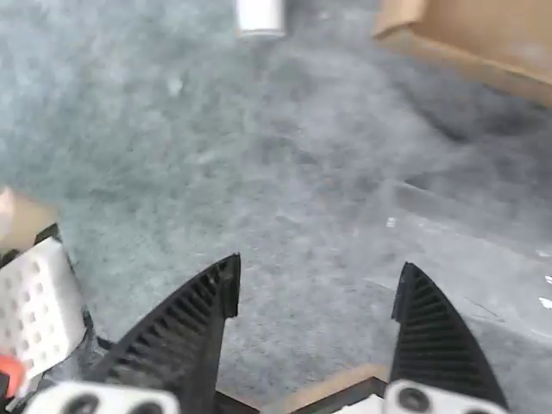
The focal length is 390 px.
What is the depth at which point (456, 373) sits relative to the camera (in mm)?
83

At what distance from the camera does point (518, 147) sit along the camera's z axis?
0.529ft

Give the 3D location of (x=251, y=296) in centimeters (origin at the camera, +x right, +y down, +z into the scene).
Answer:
(-1.6, 4.4, 19.2)

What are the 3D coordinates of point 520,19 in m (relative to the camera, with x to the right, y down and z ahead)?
(0.092, -0.073, 0.150)

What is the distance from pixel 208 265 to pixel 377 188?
87 mm

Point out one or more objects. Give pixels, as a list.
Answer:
- clear uncapped bottle [470, 246]

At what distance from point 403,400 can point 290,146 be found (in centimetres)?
11.4

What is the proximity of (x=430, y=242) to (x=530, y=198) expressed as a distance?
0.146 ft

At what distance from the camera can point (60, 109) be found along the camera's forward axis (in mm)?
169

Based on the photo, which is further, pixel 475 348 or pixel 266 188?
pixel 266 188

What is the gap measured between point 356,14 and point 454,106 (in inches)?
2.12

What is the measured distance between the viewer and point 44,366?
0.679 ft

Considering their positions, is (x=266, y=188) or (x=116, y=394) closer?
(x=116, y=394)

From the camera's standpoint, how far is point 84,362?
0.216 m

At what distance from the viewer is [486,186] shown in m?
0.167

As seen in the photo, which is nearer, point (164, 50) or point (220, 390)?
point (164, 50)

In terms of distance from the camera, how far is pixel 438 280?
0.183 metres

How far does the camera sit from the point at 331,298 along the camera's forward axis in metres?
0.190
